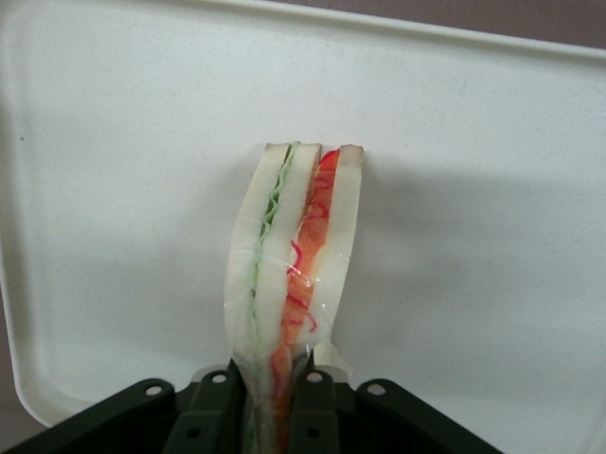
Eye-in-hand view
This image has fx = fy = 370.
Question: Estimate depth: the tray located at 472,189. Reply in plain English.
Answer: Approximately 191 mm.

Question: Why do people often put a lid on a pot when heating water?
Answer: A lid keeps heat in, so the water boils sooner.

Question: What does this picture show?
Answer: A black gripper is holding a wrapped sandwich over a white tray.

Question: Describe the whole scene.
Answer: A wrapped sandwich with white bread and green and orange-red fillings is held between the jaws of a black gripper. Behind it is a large white tray with a rounded corner and a raised rim. A brownish-grey surface shows beyond the edges of the tray.

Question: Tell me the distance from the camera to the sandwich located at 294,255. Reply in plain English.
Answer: Around 139 mm.

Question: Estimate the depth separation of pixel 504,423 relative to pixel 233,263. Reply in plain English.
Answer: About 100 mm further away.

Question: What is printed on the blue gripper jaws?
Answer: The gripper is black, with no visible print.

